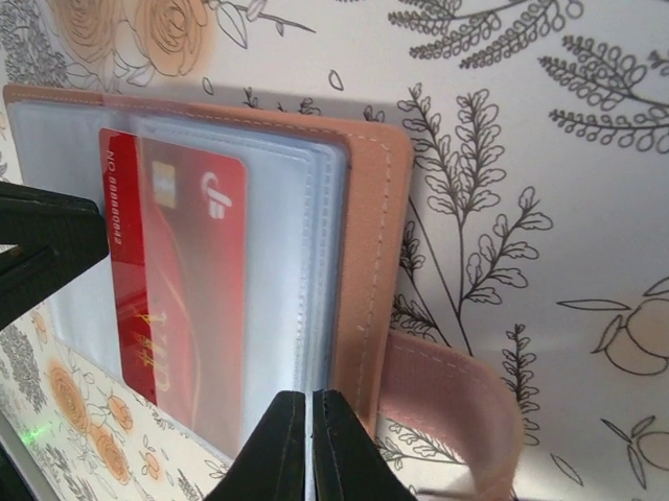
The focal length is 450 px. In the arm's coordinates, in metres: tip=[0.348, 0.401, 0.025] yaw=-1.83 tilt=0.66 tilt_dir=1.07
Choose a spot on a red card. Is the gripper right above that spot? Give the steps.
Red card: pixel (172, 185)
Spot straight below the gripper: (339, 393)
Offset right in the picture ~ -0.046 m
Offset up in the picture ~ 0.045 m
Picture right, in the arm's axes = (cos(yaw), sin(yaw)) = (cos(-1.83), sin(-1.83)) = (-0.256, -0.967)
Picture up, in the arm's axes = (-sin(yaw), cos(yaw)) = (0.967, -0.256)
Move = offset right * picture right + offset up * picture up = -0.046 * (-0.256, -0.967) + 0.045 * (0.967, -0.256) = (0.055, 0.033) m
New position = tip + move = (0.348, 0.401) + (0.055, 0.033) = (0.403, 0.434) m
Distance to move = sqrt(0.055**2 + 0.033**2) = 0.064 m
Lined up (within 0.02 m)? 0.064 >= 0.02, so no
